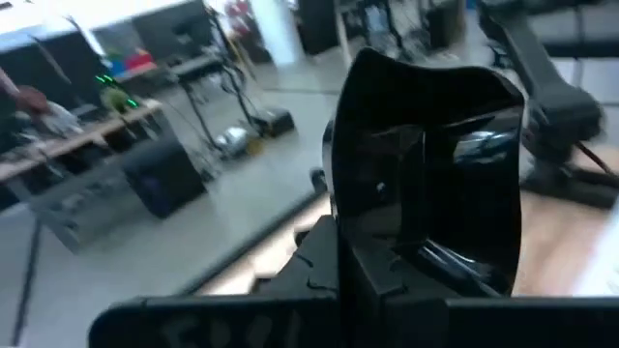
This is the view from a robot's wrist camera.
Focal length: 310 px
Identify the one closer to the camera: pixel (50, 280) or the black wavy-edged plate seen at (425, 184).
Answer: The black wavy-edged plate seen at (425, 184)
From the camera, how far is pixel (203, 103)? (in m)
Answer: 3.62 m
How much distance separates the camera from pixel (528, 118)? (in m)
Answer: 0.47 m
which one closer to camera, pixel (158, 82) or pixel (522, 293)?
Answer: Pixel (522, 293)
